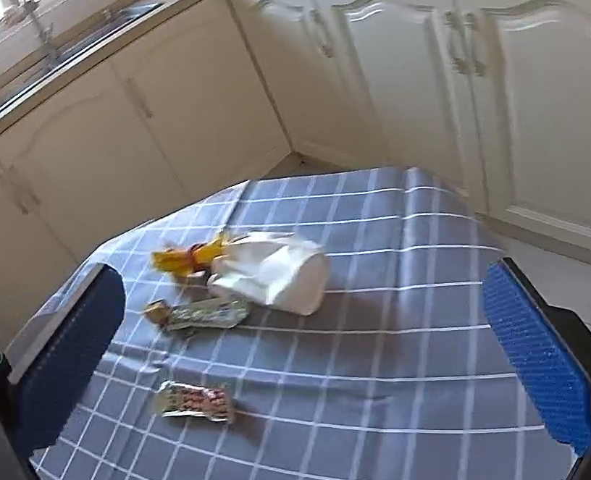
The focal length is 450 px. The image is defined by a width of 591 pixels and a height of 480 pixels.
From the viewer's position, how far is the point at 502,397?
0.25 meters

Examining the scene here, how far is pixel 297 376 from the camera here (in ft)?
1.07

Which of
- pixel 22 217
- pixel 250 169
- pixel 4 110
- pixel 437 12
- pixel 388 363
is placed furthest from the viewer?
pixel 250 169

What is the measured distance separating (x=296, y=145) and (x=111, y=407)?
1400 millimetres

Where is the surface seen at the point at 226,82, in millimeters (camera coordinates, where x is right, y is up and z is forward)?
(-227, 503, 1373)

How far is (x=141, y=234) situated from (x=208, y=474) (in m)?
0.32

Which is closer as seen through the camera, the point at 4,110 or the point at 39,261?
the point at 4,110

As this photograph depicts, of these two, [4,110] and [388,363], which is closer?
[388,363]

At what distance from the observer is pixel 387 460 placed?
25.7 centimetres

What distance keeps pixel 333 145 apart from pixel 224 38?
0.50 m

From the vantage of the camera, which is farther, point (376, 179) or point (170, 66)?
point (170, 66)

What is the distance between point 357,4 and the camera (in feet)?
2.99

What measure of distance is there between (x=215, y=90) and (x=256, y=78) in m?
0.16

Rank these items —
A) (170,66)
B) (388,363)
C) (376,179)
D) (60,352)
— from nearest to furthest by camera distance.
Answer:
(60,352) < (388,363) < (376,179) < (170,66)

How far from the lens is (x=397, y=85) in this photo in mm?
1022

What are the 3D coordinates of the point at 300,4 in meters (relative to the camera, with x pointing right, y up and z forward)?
(0.011, 0.607, 1.049)

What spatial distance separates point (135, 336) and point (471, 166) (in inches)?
35.81

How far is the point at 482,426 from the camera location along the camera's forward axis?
246 mm

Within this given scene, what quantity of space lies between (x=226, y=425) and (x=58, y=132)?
42.38 inches

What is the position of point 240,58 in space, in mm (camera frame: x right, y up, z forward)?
(-182, 588, 1369)

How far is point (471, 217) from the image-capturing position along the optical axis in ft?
1.22

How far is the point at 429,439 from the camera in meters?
0.26

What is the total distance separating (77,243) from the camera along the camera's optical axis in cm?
126.6
